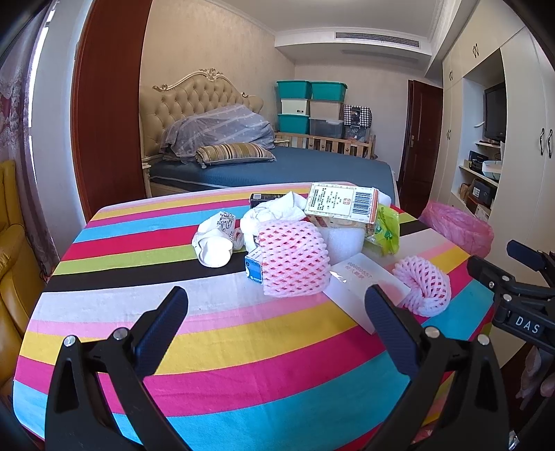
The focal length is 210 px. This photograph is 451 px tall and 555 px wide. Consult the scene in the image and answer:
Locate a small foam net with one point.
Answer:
(423,284)

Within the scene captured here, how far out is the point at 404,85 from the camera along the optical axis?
2862mm

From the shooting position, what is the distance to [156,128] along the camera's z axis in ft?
5.292

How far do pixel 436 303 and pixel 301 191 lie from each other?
0.455m

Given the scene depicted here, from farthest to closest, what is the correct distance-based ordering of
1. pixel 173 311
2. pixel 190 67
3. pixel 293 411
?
pixel 190 67, pixel 293 411, pixel 173 311

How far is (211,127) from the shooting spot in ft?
5.609

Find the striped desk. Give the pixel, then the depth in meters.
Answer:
(208, 350), 0.175 meters

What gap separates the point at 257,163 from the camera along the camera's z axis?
152.1cm

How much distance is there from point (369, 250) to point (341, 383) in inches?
9.21

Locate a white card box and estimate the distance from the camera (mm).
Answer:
(353,289), 226 mm

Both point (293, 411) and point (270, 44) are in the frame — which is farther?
point (270, 44)

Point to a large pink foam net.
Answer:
[293,258]

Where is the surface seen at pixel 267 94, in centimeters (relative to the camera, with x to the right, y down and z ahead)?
(-18.7, -231.3, 317.1)

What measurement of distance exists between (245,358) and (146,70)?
234.1cm

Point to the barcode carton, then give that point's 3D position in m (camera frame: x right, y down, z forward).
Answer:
[342, 205], at (0.092, -0.033, 0.298)

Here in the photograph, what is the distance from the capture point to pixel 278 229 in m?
0.262

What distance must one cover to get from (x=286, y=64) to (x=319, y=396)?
15.689ft

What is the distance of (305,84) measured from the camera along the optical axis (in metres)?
3.010

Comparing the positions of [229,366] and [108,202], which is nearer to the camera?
[229,366]

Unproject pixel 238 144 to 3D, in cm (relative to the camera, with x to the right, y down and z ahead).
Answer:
(-30.1, -64.6, 153.6)

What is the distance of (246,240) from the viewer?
0.999 feet

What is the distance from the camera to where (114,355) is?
47 millimetres
